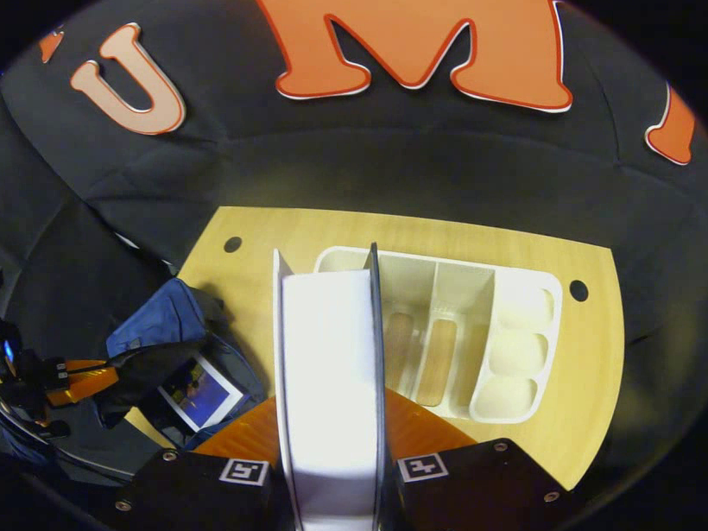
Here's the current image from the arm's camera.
Q1. What is the direct line distance between the surface at (161, 267) and the surface at (491, 370) in m?
A1. 1.122 meters

Q2. What is the direct line distance between the surface at (397, 312) and the surface at (282, 411) in m?
A2. 0.438 meters

Q3. What is the direct line distance between the surface at (160, 412) and the surface at (415, 91) in m?
A3. 0.784 meters

Q4. Can you tell me which is farther away, the surface at (160, 412) or the surface at (491, 370)?
A4. the surface at (160, 412)

